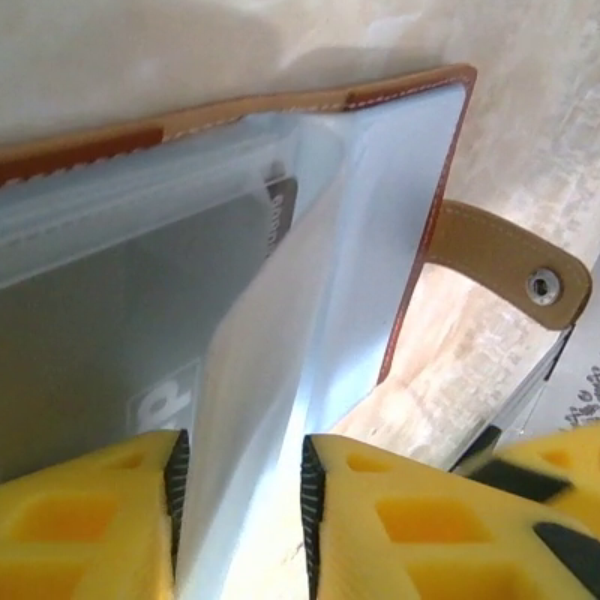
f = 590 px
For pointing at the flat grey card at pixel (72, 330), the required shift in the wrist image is up.
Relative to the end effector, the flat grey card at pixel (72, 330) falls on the left.
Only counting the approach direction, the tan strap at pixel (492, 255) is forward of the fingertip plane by 79 mm.
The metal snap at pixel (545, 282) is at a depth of 157 mm.
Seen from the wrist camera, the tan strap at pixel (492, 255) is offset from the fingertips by 69 mm to the right.
